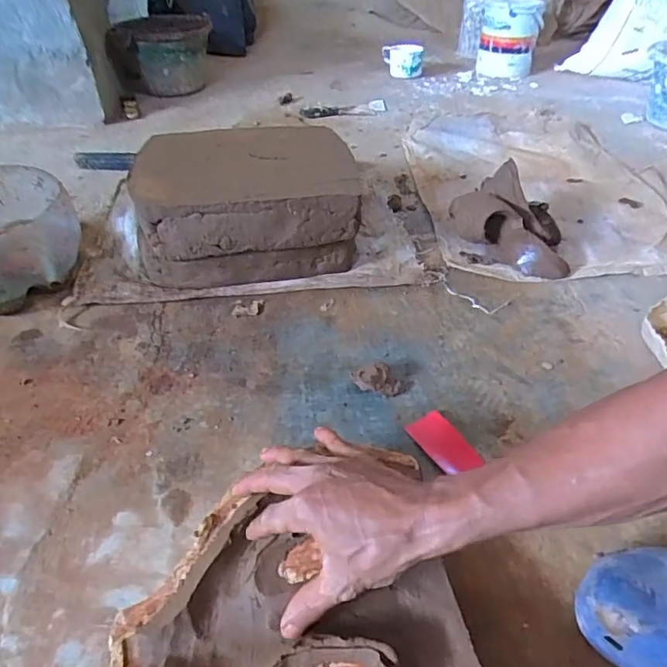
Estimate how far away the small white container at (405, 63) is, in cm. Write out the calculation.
Edges: (382, 56), (423, 56)
Real span ~ 12.8 cm
Span in pixels = 423 - 382 = 41 px
Focal length ~ 510 px
Depth = focal length * real span / span in pixels = 510 * 12.8 / 41 = 159.2 cm
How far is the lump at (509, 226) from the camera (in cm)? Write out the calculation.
Edges: (486, 177), (563, 278)
Real span ~ 20.2 cm
Span in pixels = sqrt((563 - 486)**2 + (278 - 177)**2) = 127 px
Depth = focal length * real span / span in pixels = 510 * 20.2 / 127 = 81.1 cm
